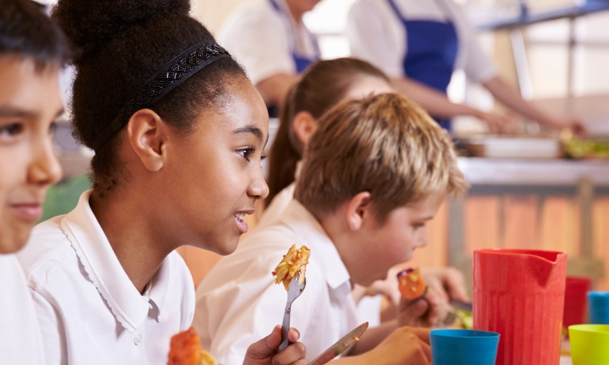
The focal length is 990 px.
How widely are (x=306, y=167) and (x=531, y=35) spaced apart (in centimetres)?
681

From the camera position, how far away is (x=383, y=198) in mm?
2093

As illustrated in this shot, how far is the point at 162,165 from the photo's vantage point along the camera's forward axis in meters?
1.70

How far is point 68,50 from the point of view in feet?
3.89

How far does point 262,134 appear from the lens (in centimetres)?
178

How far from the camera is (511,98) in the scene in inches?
197

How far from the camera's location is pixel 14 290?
51.1 inches

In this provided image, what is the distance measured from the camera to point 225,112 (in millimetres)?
1731

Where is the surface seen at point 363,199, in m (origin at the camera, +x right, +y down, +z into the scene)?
(0.13, 0.04, 2.10)

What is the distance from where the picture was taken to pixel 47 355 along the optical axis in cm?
151

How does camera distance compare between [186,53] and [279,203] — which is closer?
[186,53]

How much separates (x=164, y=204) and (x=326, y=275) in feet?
1.70

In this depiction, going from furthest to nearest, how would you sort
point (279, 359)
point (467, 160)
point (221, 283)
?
point (467, 160)
point (221, 283)
point (279, 359)

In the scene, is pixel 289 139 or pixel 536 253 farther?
pixel 289 139

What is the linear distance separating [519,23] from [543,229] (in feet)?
7.01

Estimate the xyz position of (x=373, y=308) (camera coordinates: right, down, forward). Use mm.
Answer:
(184, 340, 2642)

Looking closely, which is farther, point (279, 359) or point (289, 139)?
point (289, 139)

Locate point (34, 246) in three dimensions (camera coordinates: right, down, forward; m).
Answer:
(-0.42, 0.10, 1.57)

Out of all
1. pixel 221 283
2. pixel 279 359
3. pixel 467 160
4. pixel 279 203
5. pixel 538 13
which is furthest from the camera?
pixel 538 13

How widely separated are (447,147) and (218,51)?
625 millimetres

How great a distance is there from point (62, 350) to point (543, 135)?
11.7 ft

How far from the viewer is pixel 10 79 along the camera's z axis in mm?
1088

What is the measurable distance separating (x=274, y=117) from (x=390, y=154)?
101 inches
